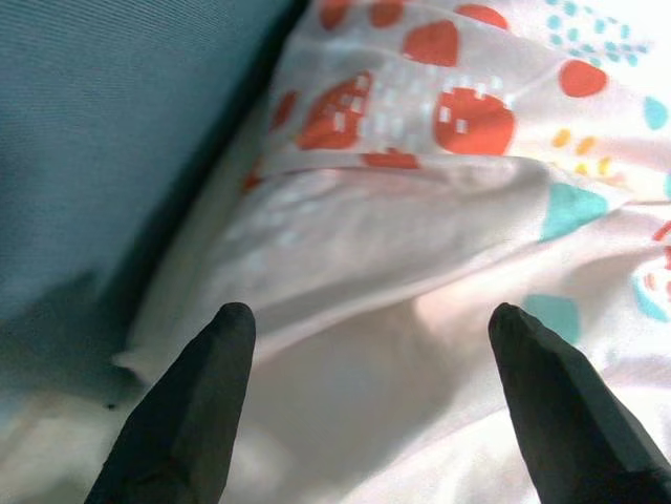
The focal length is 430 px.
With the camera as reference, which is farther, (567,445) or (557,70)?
(557,70)

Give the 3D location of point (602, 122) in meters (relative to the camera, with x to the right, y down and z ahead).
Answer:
(0.110, -0.055, 0.177)

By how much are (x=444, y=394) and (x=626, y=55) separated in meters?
0.208

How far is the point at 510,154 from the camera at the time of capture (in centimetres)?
16.8

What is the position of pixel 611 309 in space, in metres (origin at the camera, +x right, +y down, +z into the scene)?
(0.089, 0.018, 0.139)

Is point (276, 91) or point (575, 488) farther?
point (276, 91)

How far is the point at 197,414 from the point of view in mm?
71

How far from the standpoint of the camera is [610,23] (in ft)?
0.742

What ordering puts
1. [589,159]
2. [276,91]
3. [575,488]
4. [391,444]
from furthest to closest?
[276,91]
[589,159]
[391,444]
[575,488]

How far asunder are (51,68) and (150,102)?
5.7cm

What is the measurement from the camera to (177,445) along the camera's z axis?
65 mm

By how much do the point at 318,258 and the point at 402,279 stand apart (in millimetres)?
36

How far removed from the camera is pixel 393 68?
0.635 feet

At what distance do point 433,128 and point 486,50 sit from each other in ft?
0.168

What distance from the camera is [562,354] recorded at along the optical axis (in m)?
0.081

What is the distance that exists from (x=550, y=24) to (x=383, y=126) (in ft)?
0.365

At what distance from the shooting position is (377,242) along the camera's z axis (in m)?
0.156

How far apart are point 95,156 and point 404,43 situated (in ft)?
0.480

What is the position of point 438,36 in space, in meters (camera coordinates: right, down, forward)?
(0.046, -0.101, 0.196)

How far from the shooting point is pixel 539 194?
5.88 inches

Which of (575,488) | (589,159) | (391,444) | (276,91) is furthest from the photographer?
(276,91)

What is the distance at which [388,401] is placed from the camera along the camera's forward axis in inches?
5.41

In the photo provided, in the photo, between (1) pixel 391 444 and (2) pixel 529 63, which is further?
(2) pixel 529 63
